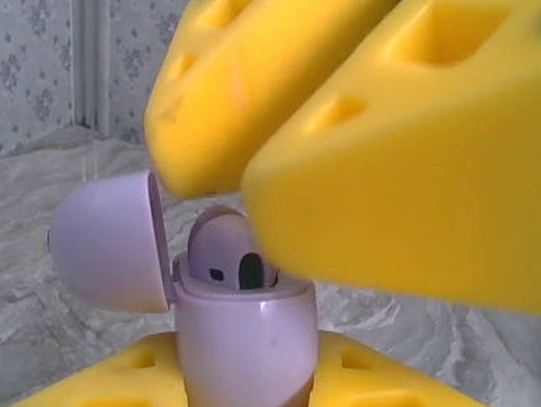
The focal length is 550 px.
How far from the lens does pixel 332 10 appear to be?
0.094m

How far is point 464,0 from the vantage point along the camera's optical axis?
0.061 metres

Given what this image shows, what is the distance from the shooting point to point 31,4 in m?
0.705

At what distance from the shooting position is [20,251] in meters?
0.553

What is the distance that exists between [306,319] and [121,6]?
2.640 ft

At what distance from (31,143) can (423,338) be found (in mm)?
564

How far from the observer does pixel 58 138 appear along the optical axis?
77.9cm

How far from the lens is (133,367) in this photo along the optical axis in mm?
78

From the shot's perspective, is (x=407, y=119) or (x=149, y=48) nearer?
(x=407, y=119)

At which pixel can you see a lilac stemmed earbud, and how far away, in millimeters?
(219, 249), 77 millimeters

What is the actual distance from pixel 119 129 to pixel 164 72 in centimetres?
83.2

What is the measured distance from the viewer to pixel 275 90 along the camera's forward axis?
91 mm

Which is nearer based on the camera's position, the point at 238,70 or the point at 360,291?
the point at 238,70

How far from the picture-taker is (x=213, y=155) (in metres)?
0.088

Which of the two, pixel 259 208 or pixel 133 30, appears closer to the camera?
pixel 259 208

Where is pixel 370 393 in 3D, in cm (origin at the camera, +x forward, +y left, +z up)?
(7.2, -1.3, -2.4)

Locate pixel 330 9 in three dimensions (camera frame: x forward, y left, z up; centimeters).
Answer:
(9.3, -1.0, 3.3)

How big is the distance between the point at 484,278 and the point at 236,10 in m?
0.062

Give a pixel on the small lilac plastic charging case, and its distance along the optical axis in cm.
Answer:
[252,354], 7.2 cm
